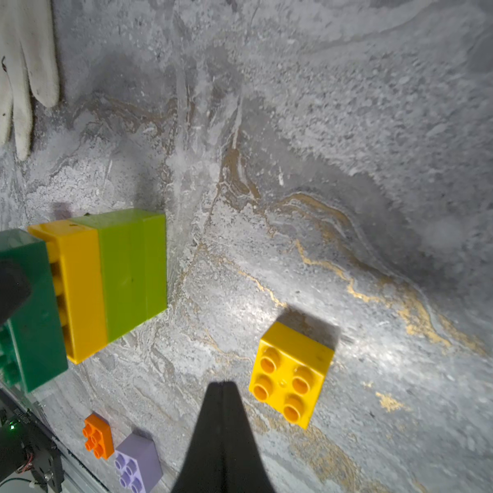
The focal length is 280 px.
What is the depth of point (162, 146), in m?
0.17
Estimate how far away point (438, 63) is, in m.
0.10
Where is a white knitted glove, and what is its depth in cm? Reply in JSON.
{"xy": [8, 43], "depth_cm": 22.6}
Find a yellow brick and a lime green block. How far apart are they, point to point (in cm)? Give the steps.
Yellow brick: at (292, 360), depth ~ 12.6 cm
Lime green block: at (131, 230), depth ~ 15.8 cm
Gap across the image ~ 10.2 cm
Depth gap = 15.8 - 12.6 = 3.2 cm
Straight-line distance = sqrt(gap across the image**2 + depth gap**2) = sqrt(10.2**2 + 3.2**2) = 10.7 cm
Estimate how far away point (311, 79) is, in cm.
11.8
